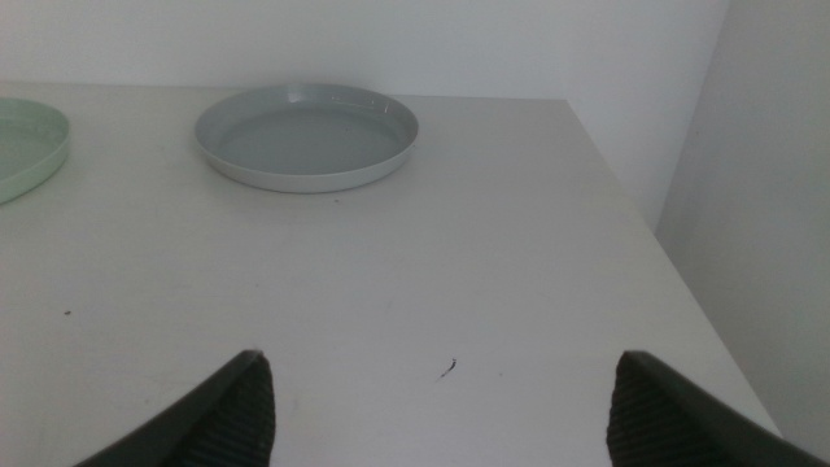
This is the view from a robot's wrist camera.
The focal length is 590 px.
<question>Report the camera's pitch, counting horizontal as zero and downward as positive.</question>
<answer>about 35°</answer>
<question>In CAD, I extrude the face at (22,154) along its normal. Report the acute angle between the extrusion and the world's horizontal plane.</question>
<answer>about 89°</answer>
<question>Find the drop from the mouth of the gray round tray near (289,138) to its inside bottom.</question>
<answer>about 1.8 cm</answer>
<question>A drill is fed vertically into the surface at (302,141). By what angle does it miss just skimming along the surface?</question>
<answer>about 89°</answer>
